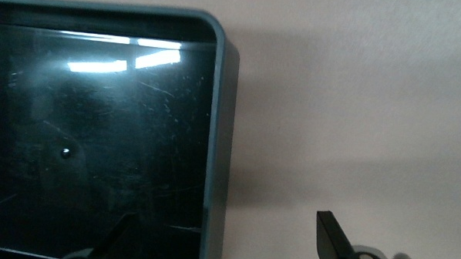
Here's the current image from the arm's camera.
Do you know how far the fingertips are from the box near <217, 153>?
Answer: 0.04 m
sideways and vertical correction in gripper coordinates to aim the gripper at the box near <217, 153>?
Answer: left by 0.01 m and up by 0.03 m
